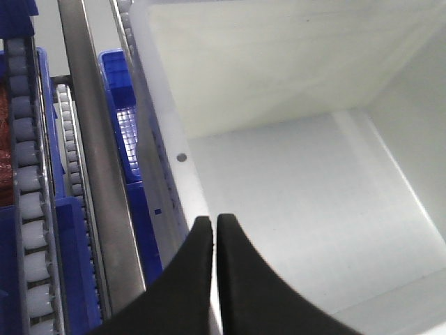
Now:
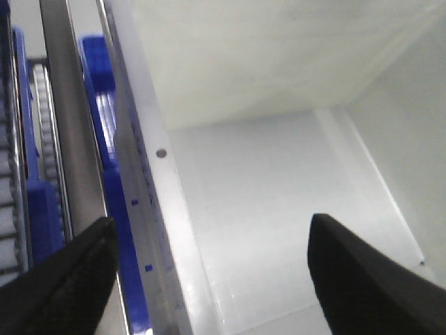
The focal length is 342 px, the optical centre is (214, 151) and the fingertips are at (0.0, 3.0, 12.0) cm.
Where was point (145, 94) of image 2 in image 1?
[164, 102]
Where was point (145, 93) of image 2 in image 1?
[164, 101]
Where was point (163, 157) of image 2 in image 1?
[184, 160]
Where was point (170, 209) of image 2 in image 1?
[192, 210]
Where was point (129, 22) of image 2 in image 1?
[146, 35]
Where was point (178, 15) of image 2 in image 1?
[193, 25]
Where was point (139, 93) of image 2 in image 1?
[159, 102]
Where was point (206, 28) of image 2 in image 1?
[221, 37]
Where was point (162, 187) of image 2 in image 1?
[184, 190]
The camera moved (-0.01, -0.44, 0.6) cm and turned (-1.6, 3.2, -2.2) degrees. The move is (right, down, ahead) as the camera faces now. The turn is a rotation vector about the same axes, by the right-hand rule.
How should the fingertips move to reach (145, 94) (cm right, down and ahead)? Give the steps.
Same point in image 1: (164, 102)
Lens distortion: small
Without the rotation = (164, 102) rotated by (1.6, -3.2, 2.2) degrees = (146, 89)
Parallax in y = 89 − 94 = -5 px, too small to triangulate
Estimated depth ≈ 22.8 cm
Right of the camera = (x − centre x) × depth ÷ focal length = (145 − 214) × 22.8 ÷ 342 = -4.6 cm
Down from the camera = (y − centre y) × depth ÷ focal length = (94 − 151) × 22.8 ÷ 342 = -3.8 cm
Offset = (right, down, depth) − fingertips = (-4.6, -3.8, 22.8) − (0.0, 3.0, 12.0) = (-4.6, -6.8, 10.8) cm
Between the fingers? no
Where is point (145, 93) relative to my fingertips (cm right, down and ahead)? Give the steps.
Same point in image 1: (164, 101)
Lens distortion: small
Without the rotation = (164, 101) rotated by (1.6, -3.2, 2.2) degrees = (146, 88)
Parallax in y = 88 − 93 = -5 px, too small to triangulate
Estimated depth ≈ 22.8 cm
Right of the camera = (x − centre x) × depth ÷ focal length = (145 − 214) × 22.8 ÷ 342 = -4.6 cm
Down from the camera = (y − centre y) × depth ÷ focal length = (93 − 151) × 22.8 ÷ 342 = -3.9 cm
Offset = (right, down, depth) − fingertips = (-4.6, -3.9, 22.8) − (0.0, 3.0, 12.0) = (-4.6, -6.9, 10.8) cm
Between the fingers? no
